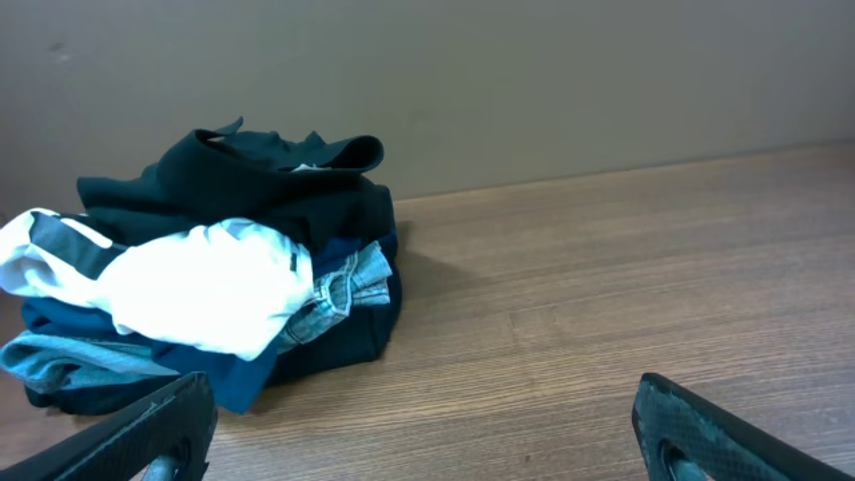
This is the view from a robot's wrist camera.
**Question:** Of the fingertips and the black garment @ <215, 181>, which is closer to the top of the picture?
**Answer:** the black garment @ <215, 181>

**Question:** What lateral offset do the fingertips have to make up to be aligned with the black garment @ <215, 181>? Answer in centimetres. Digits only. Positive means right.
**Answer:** -14.4

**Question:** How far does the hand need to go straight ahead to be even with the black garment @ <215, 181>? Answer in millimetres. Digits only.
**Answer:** 210

